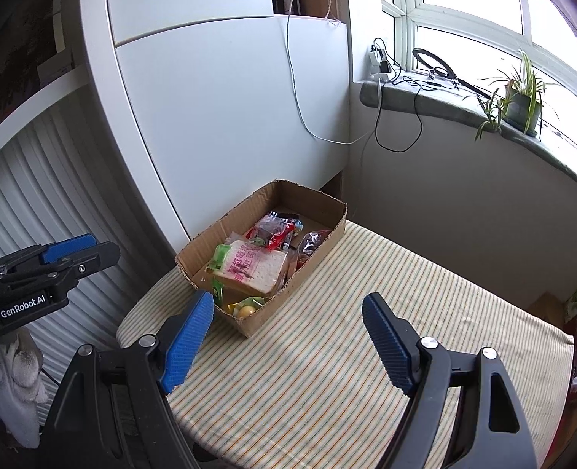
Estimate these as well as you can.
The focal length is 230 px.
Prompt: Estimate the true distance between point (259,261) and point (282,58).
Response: 40.9 cm.

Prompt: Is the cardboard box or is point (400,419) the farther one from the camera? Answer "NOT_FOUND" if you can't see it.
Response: The cardboard box.

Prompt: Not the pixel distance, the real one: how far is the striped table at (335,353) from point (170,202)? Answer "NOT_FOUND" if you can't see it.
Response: 35.0 cm.

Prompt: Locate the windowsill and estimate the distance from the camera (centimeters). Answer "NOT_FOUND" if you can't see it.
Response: (456,106), 43.8 cm

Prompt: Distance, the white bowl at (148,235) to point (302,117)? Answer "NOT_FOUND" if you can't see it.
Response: NOT_FOUND

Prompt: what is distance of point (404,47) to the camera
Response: 84.6 cm.

